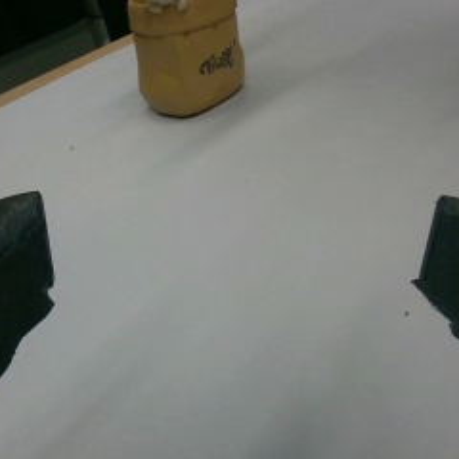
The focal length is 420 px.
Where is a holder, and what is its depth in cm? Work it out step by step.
Pixel: (190, 58)
Endpoints: (138, 62), (242, 47)
Apparent size = √((242 - 138)² + (62 - 47)²) = 105 px
Physical size ≈ 7.8 cm
Distance = focal length × physical size / apparent size = 420 × 7.8 / 105 = 31.2 cm
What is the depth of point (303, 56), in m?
0.364
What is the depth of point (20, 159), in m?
0.313
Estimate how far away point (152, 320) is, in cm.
17.8
